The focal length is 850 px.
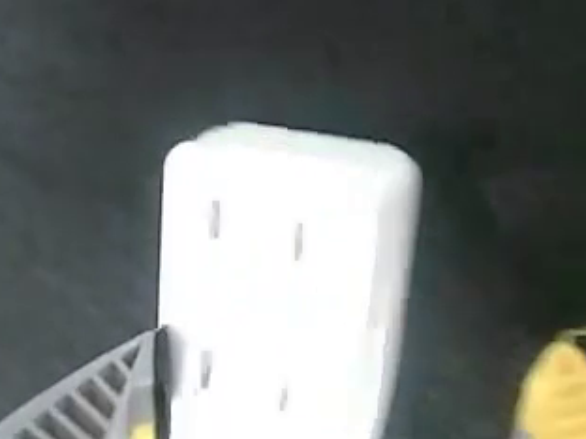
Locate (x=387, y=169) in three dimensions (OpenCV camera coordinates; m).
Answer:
(0.012, -0.006, 0.107)

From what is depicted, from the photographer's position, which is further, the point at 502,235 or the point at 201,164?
the point at 502,235

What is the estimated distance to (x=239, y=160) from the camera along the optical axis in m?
0.11

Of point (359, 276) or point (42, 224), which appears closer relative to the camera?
point (359, 276)

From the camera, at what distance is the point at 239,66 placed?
12.6cm

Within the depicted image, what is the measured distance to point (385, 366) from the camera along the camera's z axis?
118 millimetres

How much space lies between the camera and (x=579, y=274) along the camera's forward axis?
0.430 feet

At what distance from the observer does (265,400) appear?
115mm

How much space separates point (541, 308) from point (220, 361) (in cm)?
5.1

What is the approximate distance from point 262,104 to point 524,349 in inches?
2.16

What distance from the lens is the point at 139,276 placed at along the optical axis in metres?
0.14

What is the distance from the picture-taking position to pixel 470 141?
0.13 meters

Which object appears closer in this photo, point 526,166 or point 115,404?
point 115,404

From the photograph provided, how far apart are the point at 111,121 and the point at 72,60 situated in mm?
11

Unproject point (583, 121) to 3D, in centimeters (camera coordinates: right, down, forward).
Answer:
(4.1, -1.4, 12.6)

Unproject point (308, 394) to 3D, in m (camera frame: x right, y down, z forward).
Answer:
(0.002, 0.023, 0.114)

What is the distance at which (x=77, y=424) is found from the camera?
105 millimetres

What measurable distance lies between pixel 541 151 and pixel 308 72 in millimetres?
35

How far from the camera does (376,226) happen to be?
0.344 ft

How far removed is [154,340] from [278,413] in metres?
0.02
